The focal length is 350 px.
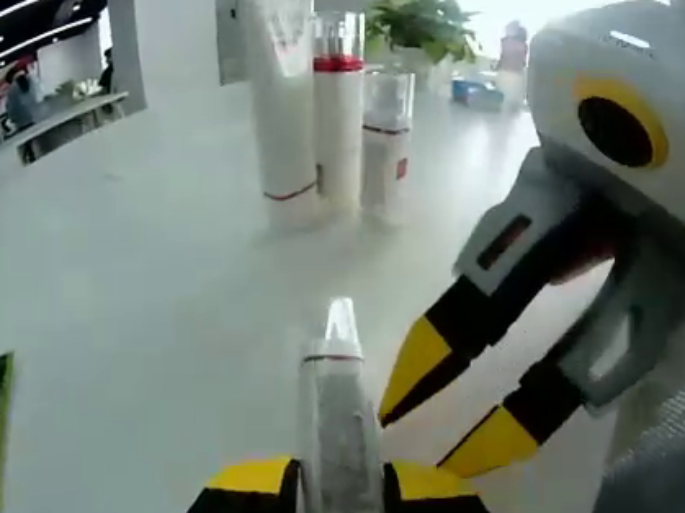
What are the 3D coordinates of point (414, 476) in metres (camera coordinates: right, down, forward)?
(0.021, 0.064, 0.085)

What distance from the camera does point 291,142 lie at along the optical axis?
22.4 cm

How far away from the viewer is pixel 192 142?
49.3 centimetres

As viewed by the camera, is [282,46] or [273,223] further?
[273,223]

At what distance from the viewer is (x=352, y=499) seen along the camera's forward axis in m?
0.088

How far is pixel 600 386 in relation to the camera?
0.080m

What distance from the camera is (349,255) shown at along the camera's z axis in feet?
0.806

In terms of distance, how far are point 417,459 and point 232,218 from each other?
241mm

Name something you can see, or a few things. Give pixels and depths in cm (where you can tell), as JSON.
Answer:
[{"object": "leafy potted plant", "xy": [422, 28], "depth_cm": 81.8}, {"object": "small clear bottle", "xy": [337, 433]}]

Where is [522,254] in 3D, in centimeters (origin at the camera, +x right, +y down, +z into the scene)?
(6.6, -0.2, 11.5)

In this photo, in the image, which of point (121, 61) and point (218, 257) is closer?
point (218, 257)

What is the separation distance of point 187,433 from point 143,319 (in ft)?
0.302

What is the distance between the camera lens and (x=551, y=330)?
188mm

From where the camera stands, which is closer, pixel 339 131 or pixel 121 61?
pixel 339 131

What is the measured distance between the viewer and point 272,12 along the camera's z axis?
6.59 inches

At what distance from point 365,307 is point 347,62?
0.567 feet

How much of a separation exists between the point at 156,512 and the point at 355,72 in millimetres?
288

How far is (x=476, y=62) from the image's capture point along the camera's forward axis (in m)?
0.850
